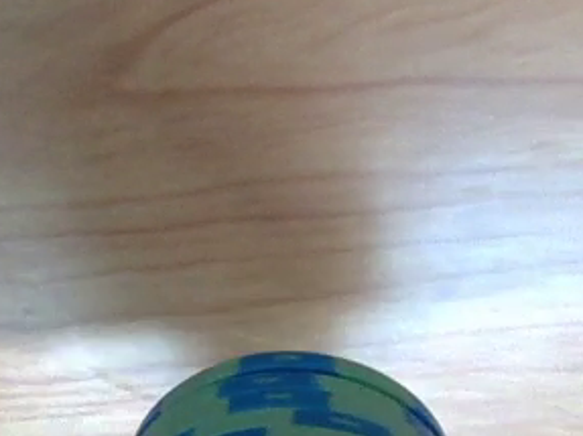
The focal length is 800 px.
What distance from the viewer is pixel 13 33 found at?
10.4 cm

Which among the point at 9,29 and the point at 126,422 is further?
the point at 126,422

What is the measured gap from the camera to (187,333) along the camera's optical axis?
122 mm

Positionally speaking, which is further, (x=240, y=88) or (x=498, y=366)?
(x=498, y=366)

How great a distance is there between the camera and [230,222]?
11.6 cm

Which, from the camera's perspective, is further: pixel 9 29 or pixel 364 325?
pixel 364 325

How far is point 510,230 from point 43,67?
0.235 feet

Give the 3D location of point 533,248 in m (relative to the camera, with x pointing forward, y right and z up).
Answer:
(0.122, 0.037, -0.005)

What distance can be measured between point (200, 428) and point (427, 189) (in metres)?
0.05

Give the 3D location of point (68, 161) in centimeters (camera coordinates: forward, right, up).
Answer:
(11.0, -3.1, 0.8)

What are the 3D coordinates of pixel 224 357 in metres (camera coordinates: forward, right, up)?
(0.124, -0.010, -0.022)

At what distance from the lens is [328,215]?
11.7 centimetres

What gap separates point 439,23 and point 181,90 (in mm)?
36

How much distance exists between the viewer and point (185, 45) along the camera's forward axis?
10.6cm

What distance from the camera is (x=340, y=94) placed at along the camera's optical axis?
111 millimetres

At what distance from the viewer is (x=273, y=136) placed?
112 mm

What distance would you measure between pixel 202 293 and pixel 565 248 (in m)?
0.06

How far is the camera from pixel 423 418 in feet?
0.30

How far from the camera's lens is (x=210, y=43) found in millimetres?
107

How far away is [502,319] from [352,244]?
28 mm

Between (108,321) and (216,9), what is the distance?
4.9 centimetres
